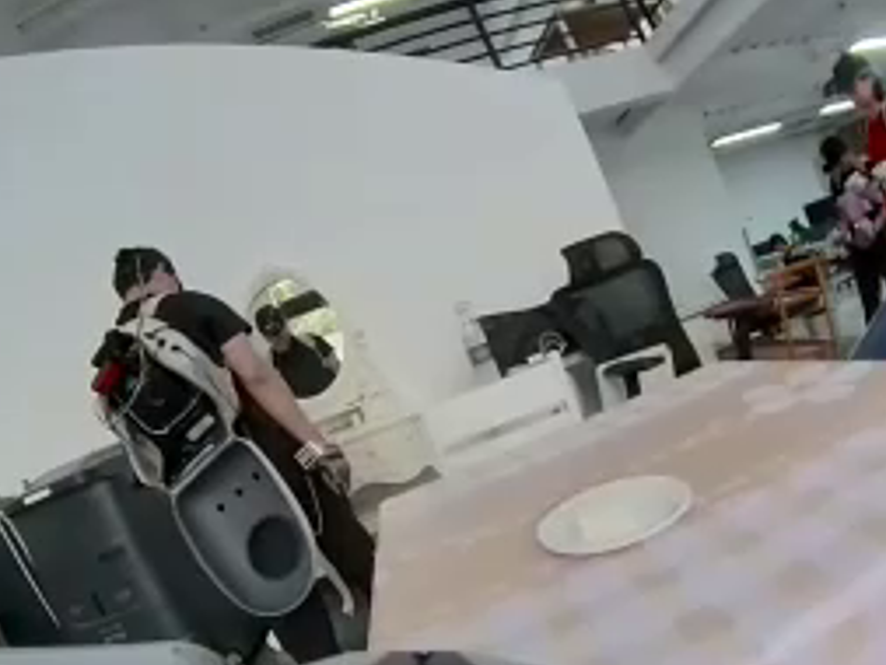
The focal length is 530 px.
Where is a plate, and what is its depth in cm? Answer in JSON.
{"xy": [618, 516], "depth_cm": 47.8}
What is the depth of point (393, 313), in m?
2.368
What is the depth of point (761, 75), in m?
3.843
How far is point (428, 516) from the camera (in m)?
0.717
